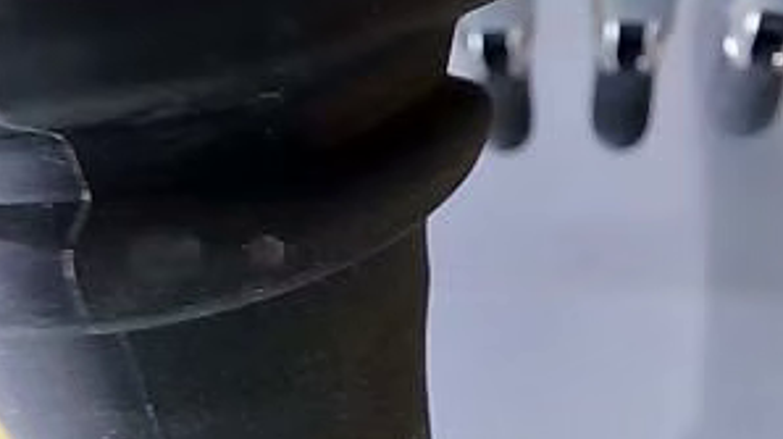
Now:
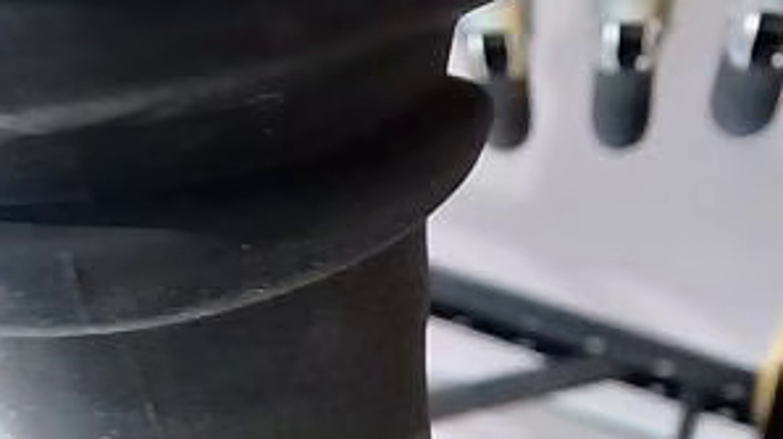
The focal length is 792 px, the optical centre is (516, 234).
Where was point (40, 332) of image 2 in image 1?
on the gripper
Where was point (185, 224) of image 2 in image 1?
on the gripper
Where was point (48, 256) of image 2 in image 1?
on the gripper
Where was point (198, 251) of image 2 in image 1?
on the gripper
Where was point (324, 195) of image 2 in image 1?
on the gripper
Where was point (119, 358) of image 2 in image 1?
on the gripper
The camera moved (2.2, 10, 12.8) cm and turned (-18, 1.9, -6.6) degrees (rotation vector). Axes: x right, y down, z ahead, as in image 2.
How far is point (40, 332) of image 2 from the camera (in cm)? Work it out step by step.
Match in image 1: it moves with the camera, so can't triangulate
Estimated depth ≈ 6.1 cm
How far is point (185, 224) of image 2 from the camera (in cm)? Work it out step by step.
Match in image 1: it moves with the camera, so can't triangulate
Estimated depth ≈ 6.1 cm
